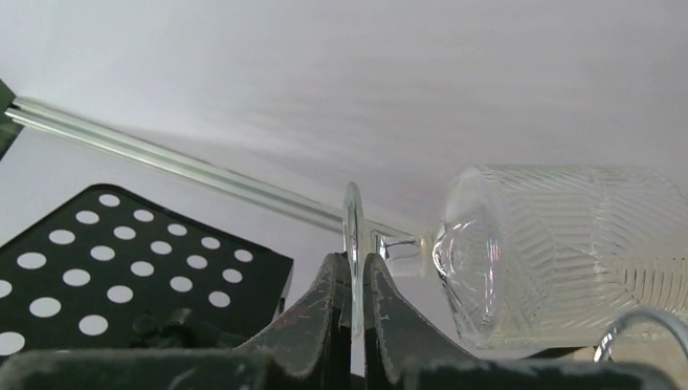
camera depth of pixel (241, 241) ... 23 inches
pixel (67, 317) or pixel (666, 367) farther away ... Pixel (666, 367)
pixel (251, 167) distance from viewpoint ... 27 inches
estimated depth of pixel (580, 143) ... 16 inches
depth at pixel (66, 253) ... 18 inches
distance from camera to pixel (271, 310) ... 20 inches
